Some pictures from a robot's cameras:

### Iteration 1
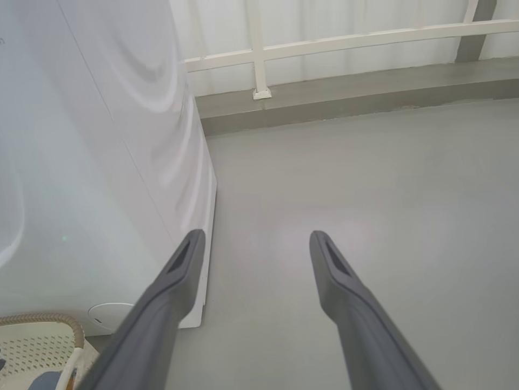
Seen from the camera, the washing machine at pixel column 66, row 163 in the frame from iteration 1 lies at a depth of 23.0 cm.

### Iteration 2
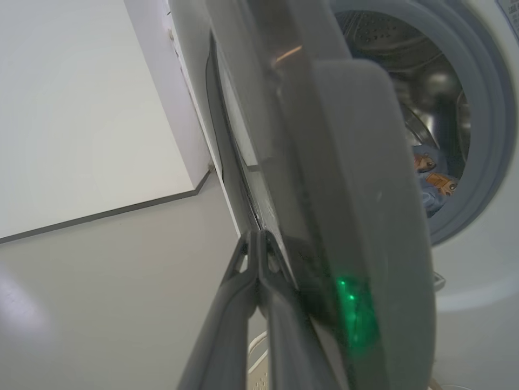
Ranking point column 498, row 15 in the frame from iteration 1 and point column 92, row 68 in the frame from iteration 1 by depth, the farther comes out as point column 498, row 15 in the frame from iteration 1.
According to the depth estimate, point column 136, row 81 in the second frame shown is 144.1 cm from the camera.

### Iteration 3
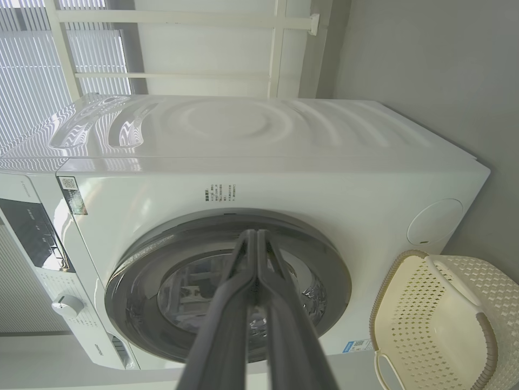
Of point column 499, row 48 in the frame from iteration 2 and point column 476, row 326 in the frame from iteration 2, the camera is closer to point column 499, row 48 in the frame from iteration 2.
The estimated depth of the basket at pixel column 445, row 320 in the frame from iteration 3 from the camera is 57.6 cm.
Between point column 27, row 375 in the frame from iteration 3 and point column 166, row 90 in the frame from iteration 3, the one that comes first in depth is point column 166, row 90 in the frame from iteration 3.
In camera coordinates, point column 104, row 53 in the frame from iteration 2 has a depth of 136.7 cm.
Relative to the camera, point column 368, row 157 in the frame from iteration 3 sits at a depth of 47.6 cm.
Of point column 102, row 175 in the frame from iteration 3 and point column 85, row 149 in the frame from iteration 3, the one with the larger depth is point column 85, row 149 in the frame from iteration 3.
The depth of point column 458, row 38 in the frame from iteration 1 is 116.9 cm.
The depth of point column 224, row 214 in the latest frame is 41.9 cm.
